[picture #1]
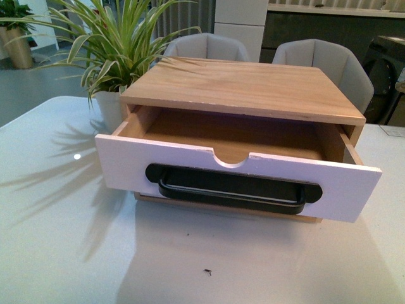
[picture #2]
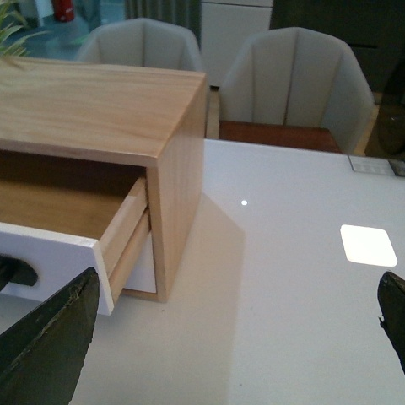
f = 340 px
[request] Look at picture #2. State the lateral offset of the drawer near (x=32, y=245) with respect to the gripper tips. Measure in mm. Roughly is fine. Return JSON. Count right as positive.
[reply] {"right_mm": -132}
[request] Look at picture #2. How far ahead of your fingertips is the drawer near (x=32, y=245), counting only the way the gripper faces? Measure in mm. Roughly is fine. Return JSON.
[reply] {"result_mm": 113}
